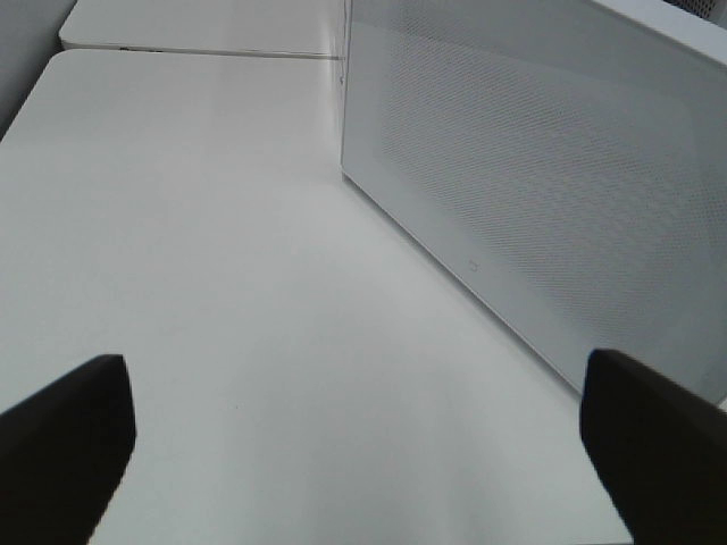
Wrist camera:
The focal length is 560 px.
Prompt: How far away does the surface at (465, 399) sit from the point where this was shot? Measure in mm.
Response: 338 millimeters

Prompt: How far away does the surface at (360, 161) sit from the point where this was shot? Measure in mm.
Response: 427 millimeters

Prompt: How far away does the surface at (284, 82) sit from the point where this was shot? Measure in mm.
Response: 556 millimeters

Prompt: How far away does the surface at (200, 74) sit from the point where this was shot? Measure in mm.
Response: 558 millimeters

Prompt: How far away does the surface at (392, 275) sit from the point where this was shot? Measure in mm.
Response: 402 millimeters

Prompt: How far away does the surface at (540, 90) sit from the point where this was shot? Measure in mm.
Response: 267 millimeters

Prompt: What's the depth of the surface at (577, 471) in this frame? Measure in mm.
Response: 310 millimeters

